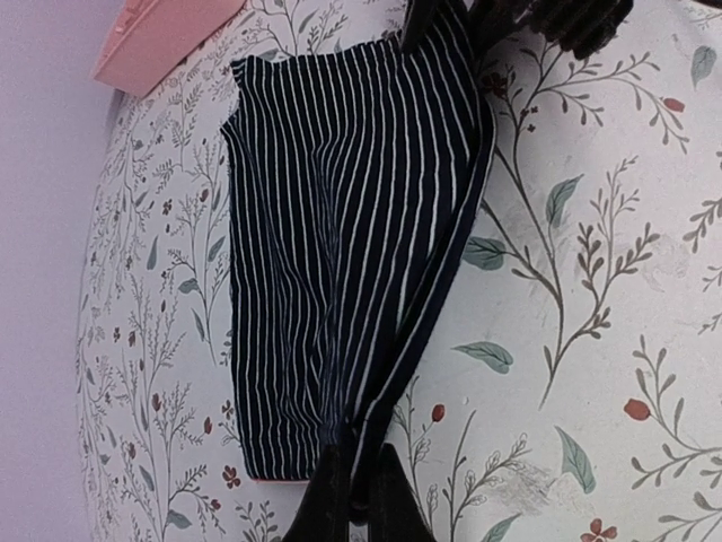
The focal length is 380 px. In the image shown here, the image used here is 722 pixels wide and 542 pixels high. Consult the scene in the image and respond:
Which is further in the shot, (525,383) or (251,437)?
(251,437)

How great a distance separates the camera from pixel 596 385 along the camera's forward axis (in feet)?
0.409

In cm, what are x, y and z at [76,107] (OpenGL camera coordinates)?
(-42.7, 23.9, -44.2)

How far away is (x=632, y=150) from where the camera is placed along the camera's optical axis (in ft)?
0.434

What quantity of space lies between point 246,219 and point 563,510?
236 mm

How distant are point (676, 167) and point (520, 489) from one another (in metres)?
0.149

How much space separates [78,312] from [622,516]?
56.7cm

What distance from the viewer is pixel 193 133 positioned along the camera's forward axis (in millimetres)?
325

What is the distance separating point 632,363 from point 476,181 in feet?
0.331

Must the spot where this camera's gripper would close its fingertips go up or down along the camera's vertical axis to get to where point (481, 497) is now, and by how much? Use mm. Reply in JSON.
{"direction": "down", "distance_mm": 47}

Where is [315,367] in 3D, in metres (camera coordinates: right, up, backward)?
(-0.021, -0.052, -0.190)

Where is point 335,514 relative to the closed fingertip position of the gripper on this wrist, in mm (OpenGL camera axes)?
(-5, 4, 30)

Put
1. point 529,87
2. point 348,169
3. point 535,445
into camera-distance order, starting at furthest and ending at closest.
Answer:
point 348,169
point 529,87
point 535,445

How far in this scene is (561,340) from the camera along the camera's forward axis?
0.136 m

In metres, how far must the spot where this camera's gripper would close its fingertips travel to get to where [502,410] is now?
0.077

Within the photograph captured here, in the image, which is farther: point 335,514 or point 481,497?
point 481,497

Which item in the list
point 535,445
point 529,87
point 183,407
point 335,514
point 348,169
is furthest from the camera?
point 183,407

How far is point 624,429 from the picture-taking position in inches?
4.50

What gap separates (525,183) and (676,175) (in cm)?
7.0

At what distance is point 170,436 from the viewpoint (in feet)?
0.835

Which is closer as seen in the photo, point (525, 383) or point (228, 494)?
point (525, 383)

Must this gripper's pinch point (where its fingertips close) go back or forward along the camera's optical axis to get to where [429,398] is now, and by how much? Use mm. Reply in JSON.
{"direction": "forward", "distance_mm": 67}

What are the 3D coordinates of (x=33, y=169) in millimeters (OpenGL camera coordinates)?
(-437, 128, -379)

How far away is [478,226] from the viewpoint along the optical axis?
0.544ft

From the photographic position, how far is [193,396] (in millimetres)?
247

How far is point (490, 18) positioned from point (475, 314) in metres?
0.144

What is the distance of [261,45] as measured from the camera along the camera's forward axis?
0.983ft
